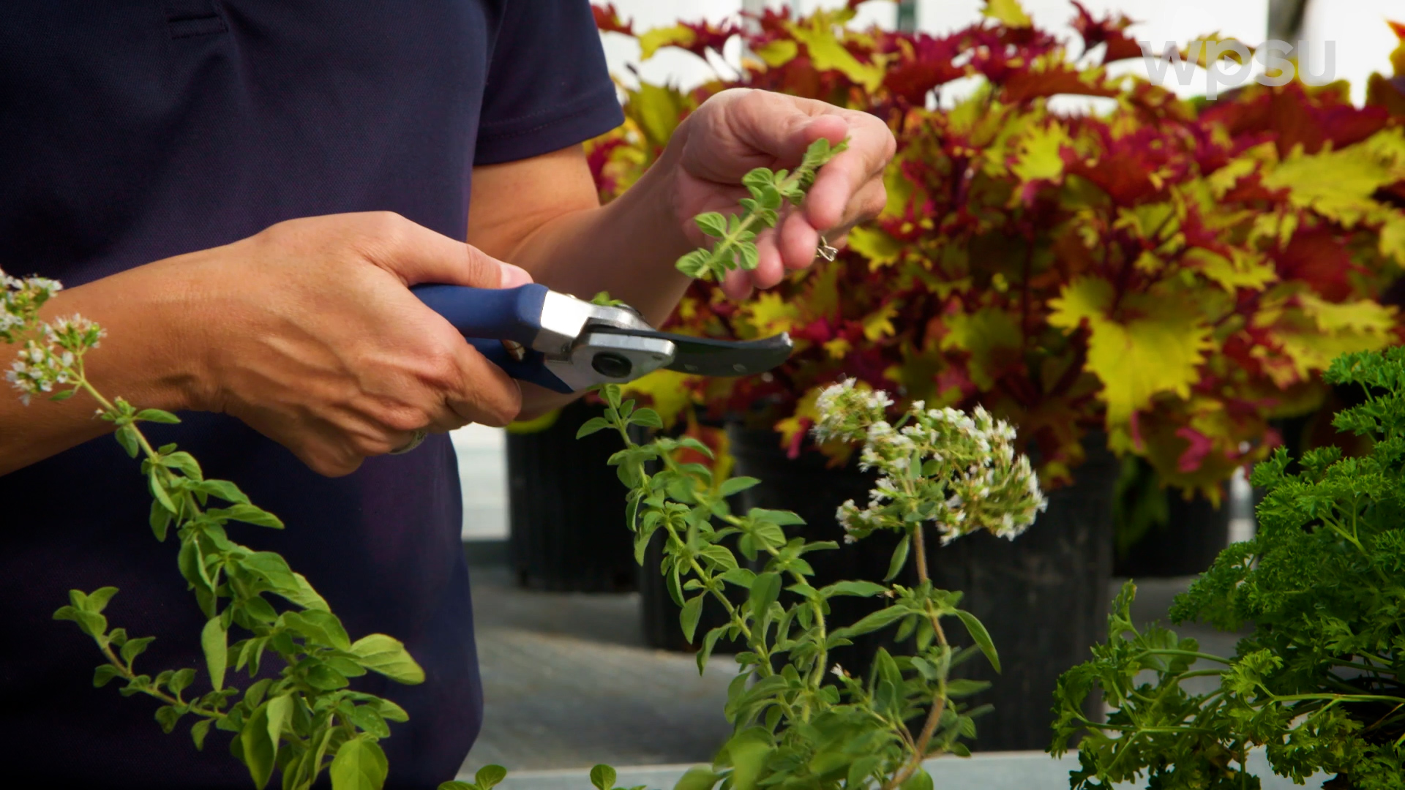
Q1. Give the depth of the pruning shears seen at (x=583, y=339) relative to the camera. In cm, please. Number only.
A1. 64.3

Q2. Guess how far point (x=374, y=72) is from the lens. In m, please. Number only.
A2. 0.811

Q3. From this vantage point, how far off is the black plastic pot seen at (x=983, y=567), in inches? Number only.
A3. 51.5

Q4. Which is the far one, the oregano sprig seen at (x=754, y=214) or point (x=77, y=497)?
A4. point (x=77, y=497)

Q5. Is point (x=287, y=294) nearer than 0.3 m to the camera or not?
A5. No

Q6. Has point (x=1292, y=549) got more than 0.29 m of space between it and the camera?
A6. Yes

